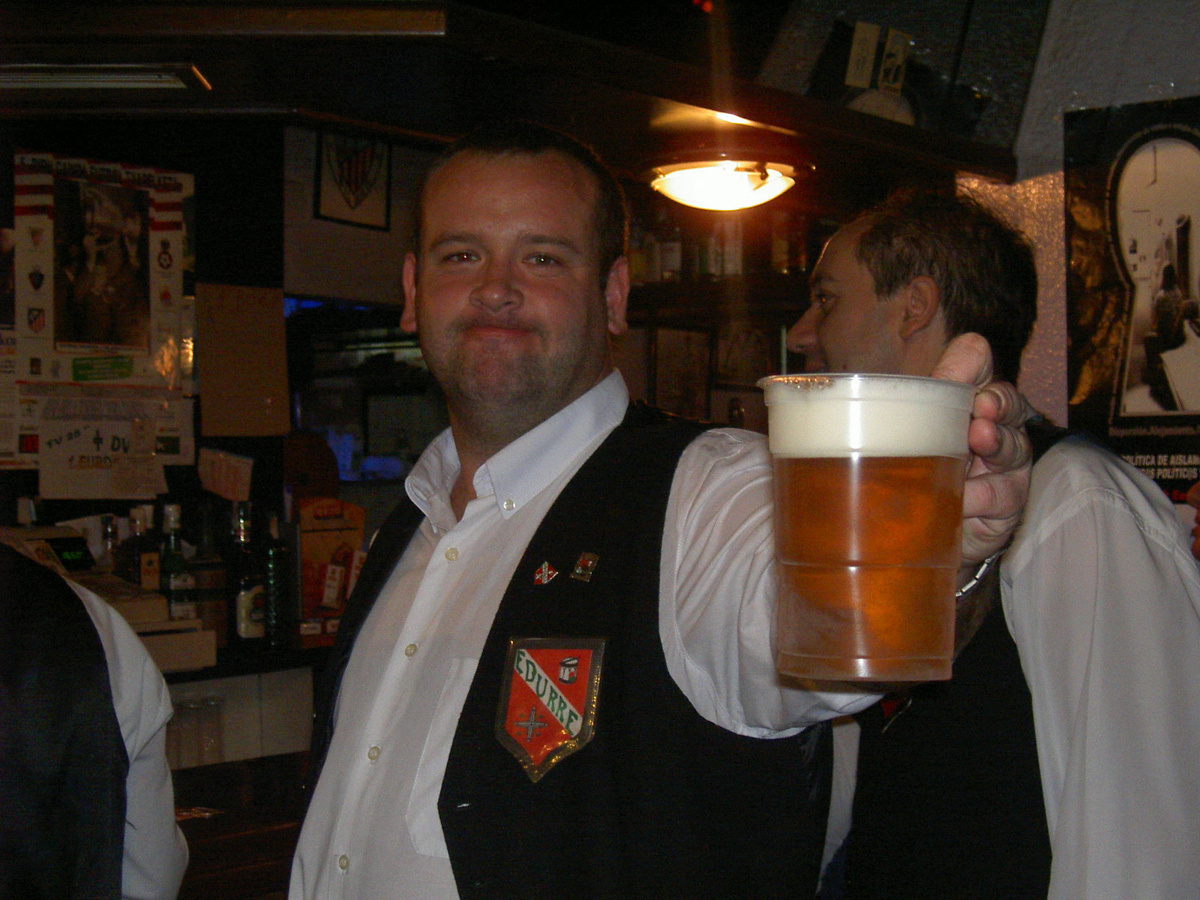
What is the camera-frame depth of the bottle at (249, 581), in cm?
398.0
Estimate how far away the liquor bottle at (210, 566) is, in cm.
393.0
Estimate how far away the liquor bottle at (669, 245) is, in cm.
720.0
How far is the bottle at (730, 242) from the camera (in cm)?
710.0
